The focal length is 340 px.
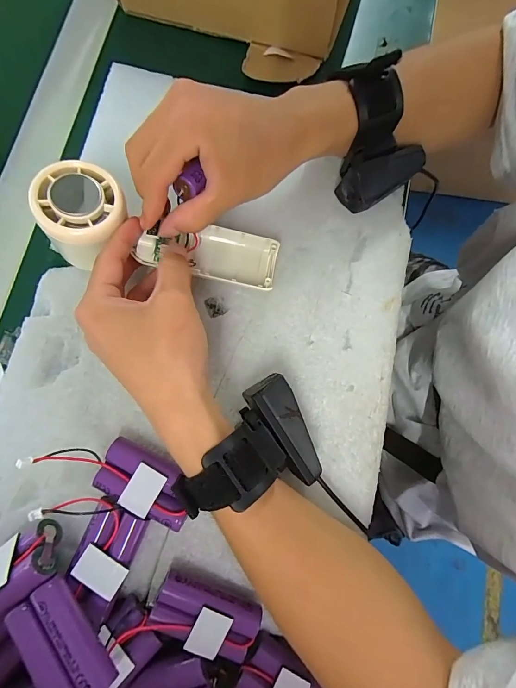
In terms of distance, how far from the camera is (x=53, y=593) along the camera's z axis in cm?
20.2

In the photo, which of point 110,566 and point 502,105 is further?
point 502,105

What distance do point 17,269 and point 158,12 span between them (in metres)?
0.27

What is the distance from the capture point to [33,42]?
0.43 metres

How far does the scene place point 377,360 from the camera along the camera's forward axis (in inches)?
10.46

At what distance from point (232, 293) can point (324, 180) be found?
0.12 meters

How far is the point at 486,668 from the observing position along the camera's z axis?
176mm

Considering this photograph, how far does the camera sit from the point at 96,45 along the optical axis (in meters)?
0.34

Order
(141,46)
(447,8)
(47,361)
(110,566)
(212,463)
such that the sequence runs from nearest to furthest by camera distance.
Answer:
(212,463), (110,566), (47,361), (141,46), (447,8)

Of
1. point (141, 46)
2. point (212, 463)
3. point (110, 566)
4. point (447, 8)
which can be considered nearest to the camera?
point (212, 463)

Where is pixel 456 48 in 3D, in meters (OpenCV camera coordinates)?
(0.155, -0.231, 0.267)

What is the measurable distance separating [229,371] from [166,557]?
13.3cm

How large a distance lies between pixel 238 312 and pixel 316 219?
0.338 ft

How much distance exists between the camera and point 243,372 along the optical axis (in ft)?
0.85

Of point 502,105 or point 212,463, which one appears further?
point 502,105

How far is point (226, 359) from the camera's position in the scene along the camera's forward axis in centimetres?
26.1

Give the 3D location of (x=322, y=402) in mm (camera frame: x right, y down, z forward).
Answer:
(48, 44, 257)

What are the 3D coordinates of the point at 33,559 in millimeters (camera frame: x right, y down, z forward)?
(-130, 125, 199)

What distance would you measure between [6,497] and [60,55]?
402 millimetres

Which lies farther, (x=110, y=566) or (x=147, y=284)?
(x=147, y=284)

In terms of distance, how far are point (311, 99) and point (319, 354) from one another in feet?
0.58

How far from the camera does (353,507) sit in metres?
0.25

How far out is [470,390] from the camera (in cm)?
26.5
